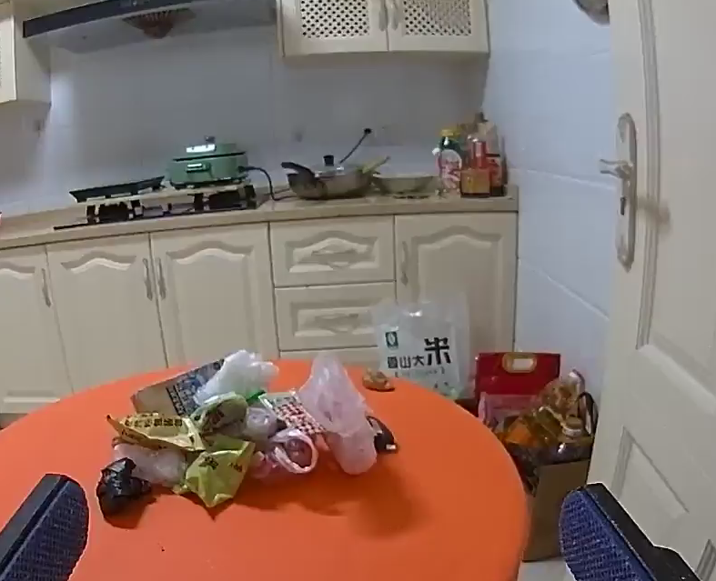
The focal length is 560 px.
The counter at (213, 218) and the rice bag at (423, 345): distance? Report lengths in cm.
Approximately 86.6 centimeters.
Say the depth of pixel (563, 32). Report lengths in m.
1.403 meters.
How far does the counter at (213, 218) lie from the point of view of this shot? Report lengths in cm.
The counter at (213, 218) sits about 201.1 centimeters away.
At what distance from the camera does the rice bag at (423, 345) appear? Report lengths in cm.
I'd say 197.7 centimeters.
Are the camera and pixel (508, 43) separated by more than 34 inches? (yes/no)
Yes.
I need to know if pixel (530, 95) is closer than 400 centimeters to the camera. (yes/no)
Yes.
